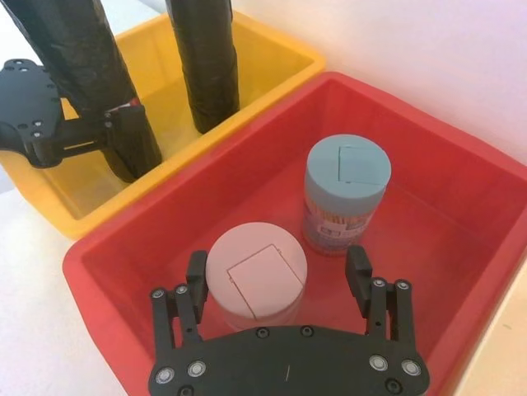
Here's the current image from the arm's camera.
Width across the pink-lidded jar located at column 257, row 271, please. Round it.
2 inches.

distance the pink-lidded jar located at column 257, row 271 and the blue-lidded jar located at column 345, row 176
Round it.
3 inches.

